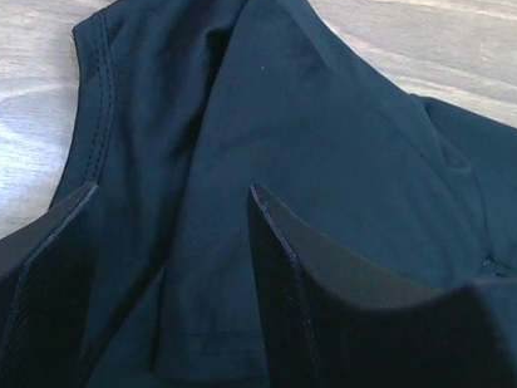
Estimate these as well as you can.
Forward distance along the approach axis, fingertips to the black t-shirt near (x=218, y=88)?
7 cm.

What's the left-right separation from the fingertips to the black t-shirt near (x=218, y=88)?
Right 2 cm.

